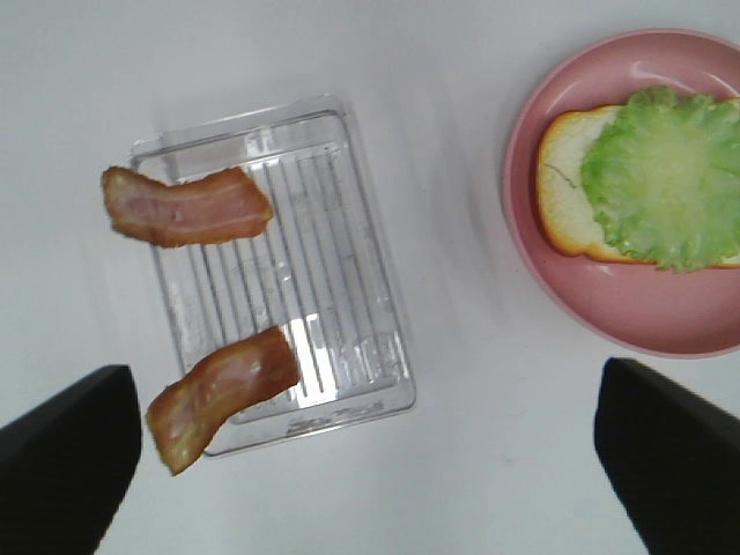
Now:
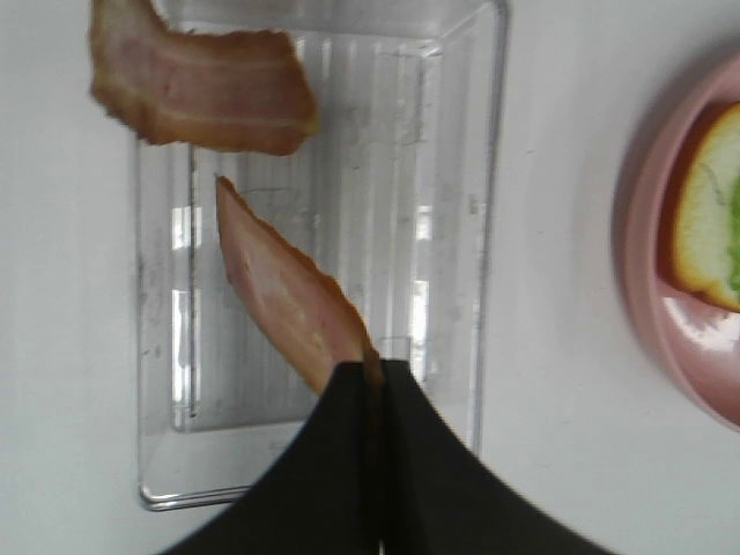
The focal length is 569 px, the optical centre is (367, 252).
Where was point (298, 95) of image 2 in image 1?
[256, 197]
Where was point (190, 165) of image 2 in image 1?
[203, 255]
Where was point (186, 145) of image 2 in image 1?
[197, 244]
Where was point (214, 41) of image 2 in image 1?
[199, 183]
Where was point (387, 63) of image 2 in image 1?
[307, 163]
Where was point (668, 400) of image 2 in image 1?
[603, 347]
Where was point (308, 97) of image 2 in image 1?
[262, 197]
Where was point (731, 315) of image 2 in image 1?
[632, 267]
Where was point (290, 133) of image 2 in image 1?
[257, 222]
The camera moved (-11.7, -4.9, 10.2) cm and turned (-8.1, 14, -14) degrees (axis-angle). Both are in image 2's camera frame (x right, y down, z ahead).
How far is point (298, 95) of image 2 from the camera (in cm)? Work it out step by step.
In image 1: (256, 197)
Lens distortion: small
Corrected for the turn = (256, 197) rotated by (8.1, -14, 14) degrees = (127, 60)
Disparity in x = 127 - 298 = -171 px
Pixels from centre = 127 - 367 = -240 px
Depth = (focal length * move right - pixels from centre * move ahead) / disparity = (569 * (-11.7) - (-240) * 10.2) / (-171) = (-6657.3 - (-2448)) / (-171) = -4209.3 / (-171) = 24.6 cm
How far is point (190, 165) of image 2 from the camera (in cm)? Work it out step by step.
In image 1: (203, 255)
Lens distortion: small
Corrected for the turn = (203, 255) rotated by (8.1, -14, 14) degrees = (50, 107)
Disparity in x = 50 - 190 = -140 px
Pixels from centre = 50 - 367 = -317 px
Depth = (focal length * move right - pixels from centre * move ahead) / disparity = (569 * (-11.7) - (-317) * 10.2) / (-140) = (-6657.3 - (-3233.4)) / (-140) = -3423.9 / (-140) = 24.5 cm
